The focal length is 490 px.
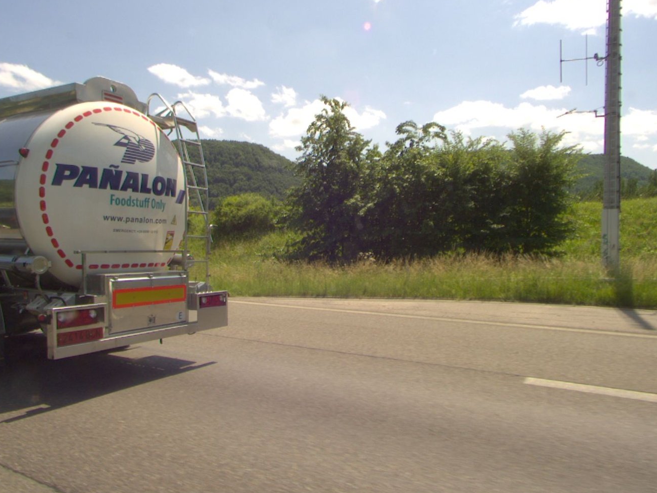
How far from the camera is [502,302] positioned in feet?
49.0

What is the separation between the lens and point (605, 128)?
1810 centimetres

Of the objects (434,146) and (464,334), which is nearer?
(464,334)

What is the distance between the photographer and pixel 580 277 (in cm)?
1504

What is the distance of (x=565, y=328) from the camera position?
986 cm

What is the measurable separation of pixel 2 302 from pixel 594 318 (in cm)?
1173

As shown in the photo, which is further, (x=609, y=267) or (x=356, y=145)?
(x=356, y=145)

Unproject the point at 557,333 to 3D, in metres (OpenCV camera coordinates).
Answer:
(4.17, 1.53, 9.14)

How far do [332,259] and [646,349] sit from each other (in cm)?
1534

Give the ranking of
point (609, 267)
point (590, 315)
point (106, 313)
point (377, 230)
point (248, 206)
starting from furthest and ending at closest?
point (248, 206) > point (377, 230) > point (609, 267) > point (590, 315) > point (106, 313)

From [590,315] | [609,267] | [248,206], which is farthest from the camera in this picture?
[248,206]

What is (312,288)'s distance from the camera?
16.3 m

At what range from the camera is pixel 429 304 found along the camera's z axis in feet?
45.6

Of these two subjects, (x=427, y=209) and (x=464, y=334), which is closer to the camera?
(x=464, y=334)

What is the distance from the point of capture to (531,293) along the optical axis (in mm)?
15061

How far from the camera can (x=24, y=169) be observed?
4786mm

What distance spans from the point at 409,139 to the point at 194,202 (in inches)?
701

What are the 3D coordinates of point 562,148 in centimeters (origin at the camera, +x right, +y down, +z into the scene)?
(985, -395, 2100)

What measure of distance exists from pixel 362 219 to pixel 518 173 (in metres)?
6.83

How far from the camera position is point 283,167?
2320 cm

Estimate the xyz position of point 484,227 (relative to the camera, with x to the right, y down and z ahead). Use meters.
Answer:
(6.93, -0.81, 22.20)

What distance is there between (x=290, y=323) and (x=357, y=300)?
530cm

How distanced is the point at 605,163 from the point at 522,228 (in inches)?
193
